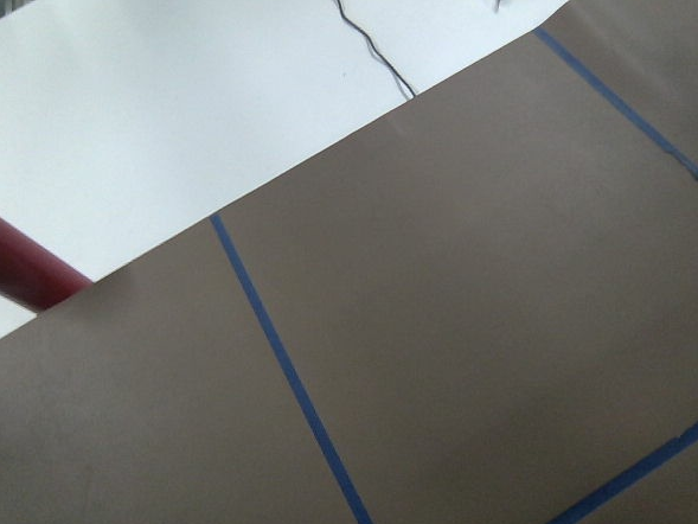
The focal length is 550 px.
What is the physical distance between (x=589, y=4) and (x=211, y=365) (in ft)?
1.81

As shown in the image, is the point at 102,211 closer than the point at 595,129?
No

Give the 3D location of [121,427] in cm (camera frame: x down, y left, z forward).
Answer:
(14.7, 20.3, 49.3)

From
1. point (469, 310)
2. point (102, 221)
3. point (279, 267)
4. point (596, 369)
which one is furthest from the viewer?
point (102, 221)

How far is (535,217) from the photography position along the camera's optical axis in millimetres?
506

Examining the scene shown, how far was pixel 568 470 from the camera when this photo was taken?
16.10 inches

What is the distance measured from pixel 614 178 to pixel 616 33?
0.18 m

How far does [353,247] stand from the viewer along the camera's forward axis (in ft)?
1.73

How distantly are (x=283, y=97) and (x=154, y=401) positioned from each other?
0.46 metres

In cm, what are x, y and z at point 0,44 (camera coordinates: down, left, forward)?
(-36.8, 58.9, 94.1)

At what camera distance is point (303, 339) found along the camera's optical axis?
0.50m

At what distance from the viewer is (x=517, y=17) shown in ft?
2.48

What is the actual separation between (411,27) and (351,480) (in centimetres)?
62.1

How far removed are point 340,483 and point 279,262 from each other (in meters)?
0.21

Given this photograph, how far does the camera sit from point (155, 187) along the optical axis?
2.453ft

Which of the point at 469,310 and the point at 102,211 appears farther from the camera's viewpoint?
the point at 102,211

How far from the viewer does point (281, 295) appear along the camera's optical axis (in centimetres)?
52.0

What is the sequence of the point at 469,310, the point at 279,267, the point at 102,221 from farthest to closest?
the point at 102,221, the point at 279,267, the point at 469,310

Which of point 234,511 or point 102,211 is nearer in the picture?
point 234,511

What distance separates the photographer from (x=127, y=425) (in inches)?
19.41

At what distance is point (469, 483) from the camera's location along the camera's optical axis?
41.9 centimetres

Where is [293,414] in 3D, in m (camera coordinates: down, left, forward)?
(0.129, 0.047, 0.468)

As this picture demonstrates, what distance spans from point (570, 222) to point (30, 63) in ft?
2.87
